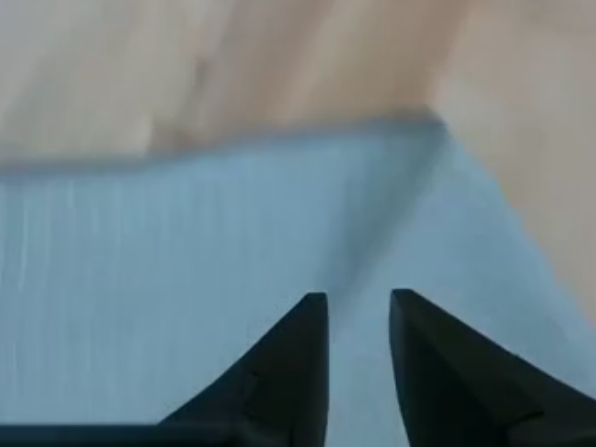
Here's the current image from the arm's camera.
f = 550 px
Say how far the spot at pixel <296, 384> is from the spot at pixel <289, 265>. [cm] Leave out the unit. 11.6
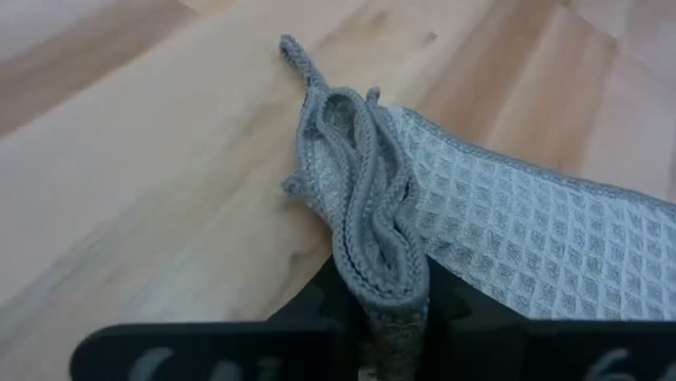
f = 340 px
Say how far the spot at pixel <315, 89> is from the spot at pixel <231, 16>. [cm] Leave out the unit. 5.0
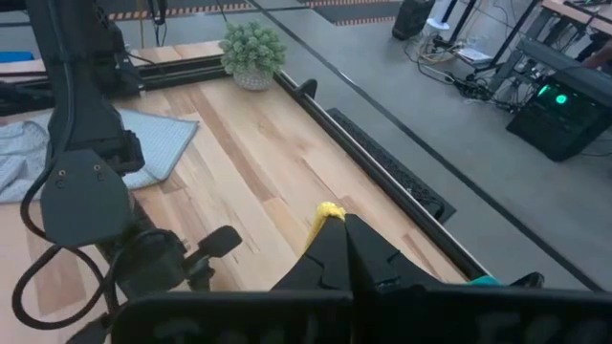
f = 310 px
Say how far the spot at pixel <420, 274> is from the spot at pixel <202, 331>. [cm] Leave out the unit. 4.6
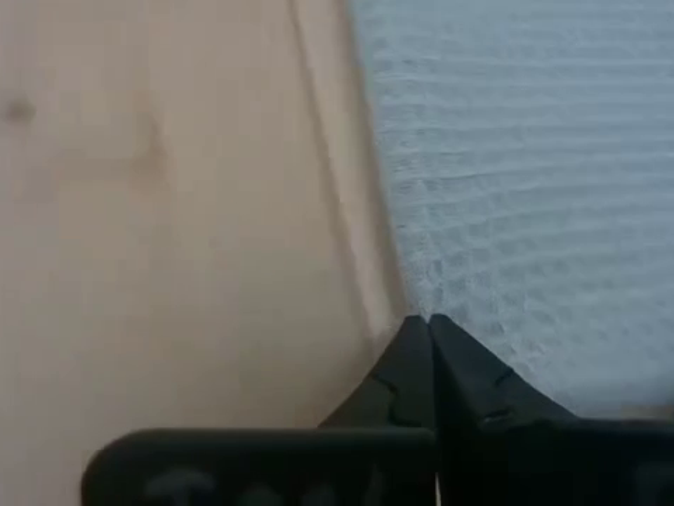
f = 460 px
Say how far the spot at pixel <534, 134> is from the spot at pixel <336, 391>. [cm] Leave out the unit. 9.5
